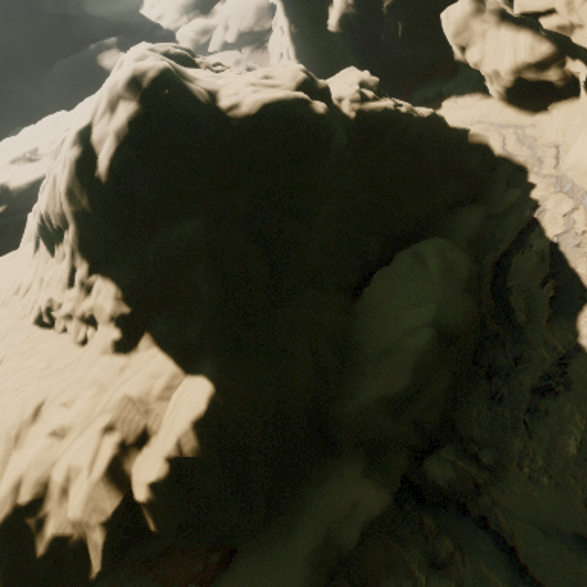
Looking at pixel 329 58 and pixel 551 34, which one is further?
pixel 329 58

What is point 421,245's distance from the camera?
1583 centimetres

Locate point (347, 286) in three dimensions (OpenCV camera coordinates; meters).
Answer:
(1.88, -0.29, 17.04)

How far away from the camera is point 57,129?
5181 centimetres

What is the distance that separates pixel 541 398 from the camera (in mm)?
11955

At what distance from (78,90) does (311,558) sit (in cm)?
7616

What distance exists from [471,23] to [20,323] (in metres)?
24.5

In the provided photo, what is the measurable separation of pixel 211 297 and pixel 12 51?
81941mm

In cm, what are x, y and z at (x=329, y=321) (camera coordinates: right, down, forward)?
(102, 76, 1401)

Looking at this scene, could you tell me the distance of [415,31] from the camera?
29.5m

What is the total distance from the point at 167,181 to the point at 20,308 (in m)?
10.5

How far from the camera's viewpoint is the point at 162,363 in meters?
11.3

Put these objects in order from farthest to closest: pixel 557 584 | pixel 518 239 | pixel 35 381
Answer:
1. pixel 518 239
2. pixel 35 381
3. pixel 557 584

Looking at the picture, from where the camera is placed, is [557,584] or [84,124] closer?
[557,584]

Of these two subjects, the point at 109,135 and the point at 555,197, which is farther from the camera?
the point at 555,197

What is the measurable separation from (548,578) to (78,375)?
35.5ft

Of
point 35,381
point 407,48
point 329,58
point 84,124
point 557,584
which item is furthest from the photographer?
point 329,58

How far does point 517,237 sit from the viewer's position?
1661 centimetres

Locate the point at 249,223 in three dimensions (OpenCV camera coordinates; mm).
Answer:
(-1169, -1896, 12970)

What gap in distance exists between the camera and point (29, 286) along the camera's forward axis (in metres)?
18.9

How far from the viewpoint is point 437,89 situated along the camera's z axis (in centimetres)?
3230

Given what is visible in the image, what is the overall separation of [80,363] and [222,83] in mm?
8034

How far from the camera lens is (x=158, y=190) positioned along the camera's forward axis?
11.3 metres
